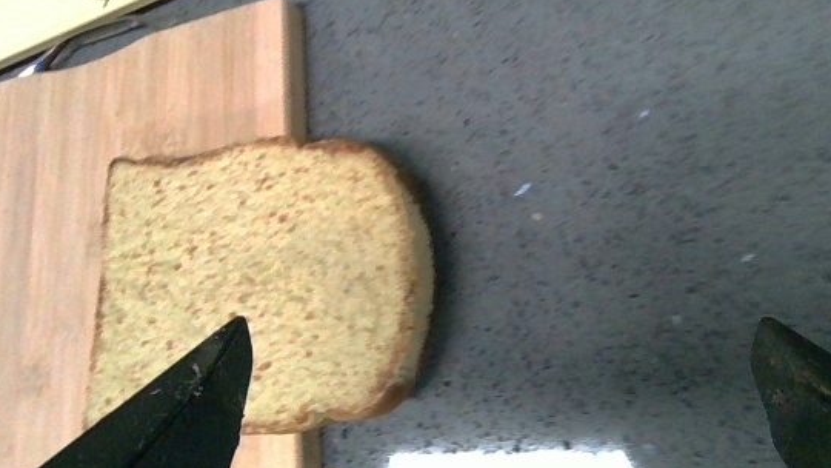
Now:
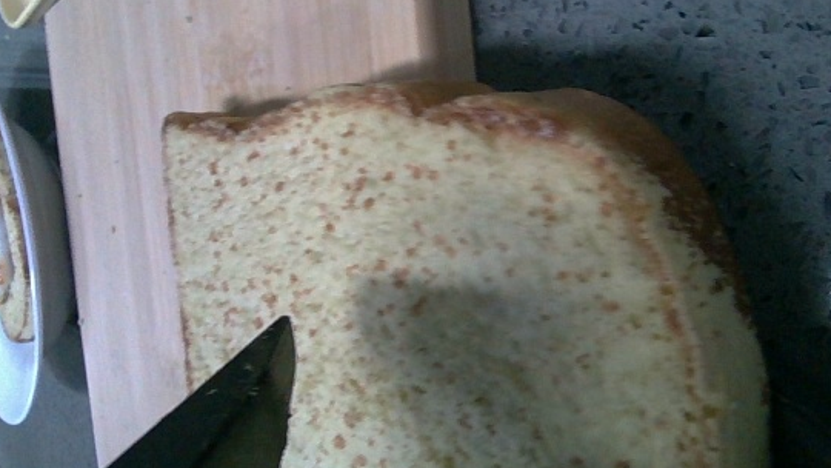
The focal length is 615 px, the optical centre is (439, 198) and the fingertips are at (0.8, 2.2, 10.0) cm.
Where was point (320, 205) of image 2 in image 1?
[238, 192]
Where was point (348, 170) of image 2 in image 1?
[258, 173]
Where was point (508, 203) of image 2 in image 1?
[339, 177]
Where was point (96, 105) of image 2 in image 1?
out of view
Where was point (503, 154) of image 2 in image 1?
[338, 159]
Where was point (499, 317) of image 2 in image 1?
[332, 224]
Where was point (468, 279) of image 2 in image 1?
[319, 211]
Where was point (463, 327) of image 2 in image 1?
[315, 231]
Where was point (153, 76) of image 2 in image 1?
[69, 148]
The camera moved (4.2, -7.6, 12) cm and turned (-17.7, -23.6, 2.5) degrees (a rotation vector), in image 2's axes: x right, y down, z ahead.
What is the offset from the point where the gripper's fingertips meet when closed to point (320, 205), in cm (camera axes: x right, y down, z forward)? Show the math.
Match in image 1: (238, 192)
Lens distortion: small
With the camera's turn undone = (238, 192) rotated by (17.7, 23.6, -2.5) degrees = (492, 1)
Disparity in y = 1 − 205 = -204 px
Pixels from centre = 1 − 198 = -197 px
Depth = (focal length × move down − pixels from centre × move ahead) ÷ disparity = (615 × (-7.6) − (-197) × 12) ÷ (-204) = (-4674 − (-2364)) ÷ (-204) = -2310 ÷ (-204) = 11.3 cm
Right of the camera = (x − centre x) × depth ÷ focal length = (320 − 439) × 11.3 ÷ 615 = -2.2 cm
Down from the camera = (y − centre y) × depth ÷ focal length = (205 − 198) × 11.3 ÷ 615 = 0.1 cm
From the fingertips = (right, down, depth) − fingertips = (-2.2, 0.1, 11.3) − (0.8, 2.2, 10.0) = (-3.0, -2.1, 1.3) cm
Between the fingers? no
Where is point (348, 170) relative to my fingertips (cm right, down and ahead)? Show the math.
Match in image 1: (258, 173)
Lens distortion: small
With the camera's turn undone = (258, 173) rotated by (17.7, 23.6, -2.5) degrees = (510, -22)
Disparity in y = -22 − 170 = -192 px
Pixels from centre = -22 − 198 = -220 px
Depth = (focal length × move down − pixels from centre × move ahead) ÷ disparity = (615 × (-7.6) − (-220) × 12) ÷ (-192) = (-4674 − (-2640)) ÷ (-192) = -2034 ÷ (-192) = 10.6 cm
Right of the camera = (x − centre x) × depth ÷ focal length = (348 − 439) × 10.6 ÷ 615 = -1.6 cm
Down from the camera = (y − centre y) × depth ÷ focal length = (170 − 198) × 10.6 ÷ 615 = -0.5 cm
From the fingertips = (right, down, depth) − fingertips = (-1.6, -0.5, 10.6) − (0.8, 2.2, 10.0) = (-2.4, -2.7, 0.6) cm
Between the fingers? no
